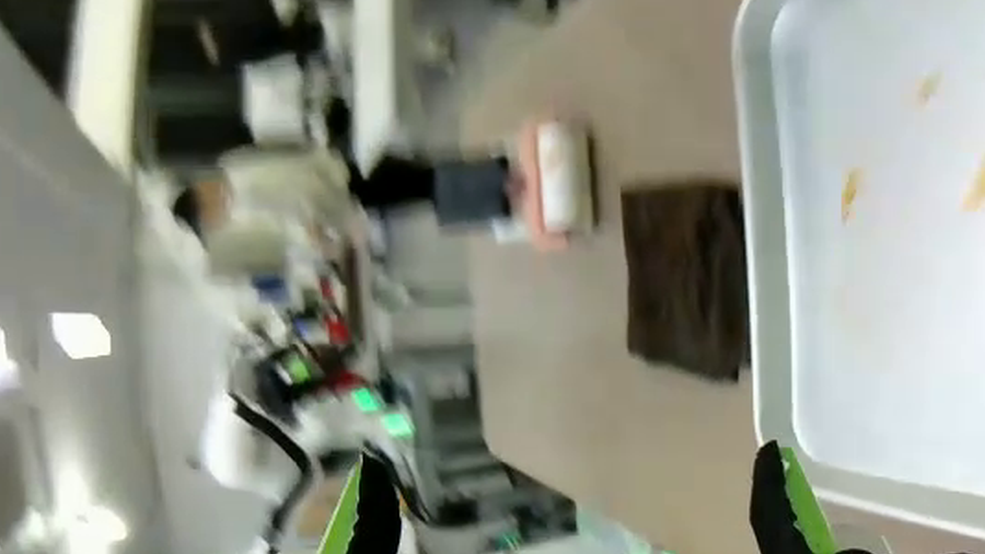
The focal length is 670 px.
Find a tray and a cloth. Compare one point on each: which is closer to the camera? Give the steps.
Tray: at (768, 277), depth ≈ 46.0 cm
Cloth: at (685, 277), depth ≈ 56.4 cm
Comparison: 46.0 < 56.4
Closer: tray
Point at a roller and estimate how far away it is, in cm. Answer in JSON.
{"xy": [556, 175], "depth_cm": 72.5}
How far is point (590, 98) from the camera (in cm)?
72.1
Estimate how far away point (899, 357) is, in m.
0.371
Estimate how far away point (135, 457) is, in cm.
441.6
